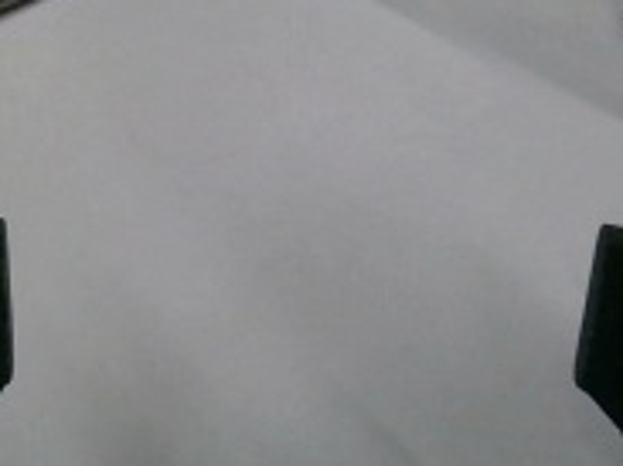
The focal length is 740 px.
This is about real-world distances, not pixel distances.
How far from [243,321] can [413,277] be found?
1.45 inches

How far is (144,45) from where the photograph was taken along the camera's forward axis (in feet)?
0.69

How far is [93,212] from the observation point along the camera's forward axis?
170 mm

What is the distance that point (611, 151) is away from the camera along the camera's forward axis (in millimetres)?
180

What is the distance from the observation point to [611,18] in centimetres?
21.2

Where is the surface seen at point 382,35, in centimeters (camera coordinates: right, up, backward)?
(1.9, 5.5, -20.9)

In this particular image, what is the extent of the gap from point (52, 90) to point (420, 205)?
0.345 ft

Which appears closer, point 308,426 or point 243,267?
point 308,426

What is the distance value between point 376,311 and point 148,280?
1.91 inches

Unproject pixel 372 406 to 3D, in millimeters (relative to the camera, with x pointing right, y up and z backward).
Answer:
(11, -32, -141)

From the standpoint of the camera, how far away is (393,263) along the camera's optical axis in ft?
0.53

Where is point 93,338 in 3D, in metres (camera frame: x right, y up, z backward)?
(-0.045, -0.022, -0.149)

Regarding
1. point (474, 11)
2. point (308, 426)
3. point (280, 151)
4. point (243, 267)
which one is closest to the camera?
point (308, 426)

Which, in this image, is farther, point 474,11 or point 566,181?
point 474,11

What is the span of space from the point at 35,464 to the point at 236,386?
0.04 metres

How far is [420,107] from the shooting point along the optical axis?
0.19 m

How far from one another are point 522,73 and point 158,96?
0.10 metres

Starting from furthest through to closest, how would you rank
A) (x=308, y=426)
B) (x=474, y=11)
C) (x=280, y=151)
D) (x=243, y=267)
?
1. (x=474, y=11)
2. (x=280, y=151)
3. (x=243, y=267)
4. (x=308, y=426)

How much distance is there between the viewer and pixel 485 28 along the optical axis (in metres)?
0.21

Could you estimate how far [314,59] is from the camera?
0.20 meters

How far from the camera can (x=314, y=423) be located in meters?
0.14

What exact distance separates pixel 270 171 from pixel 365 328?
1.87 inches
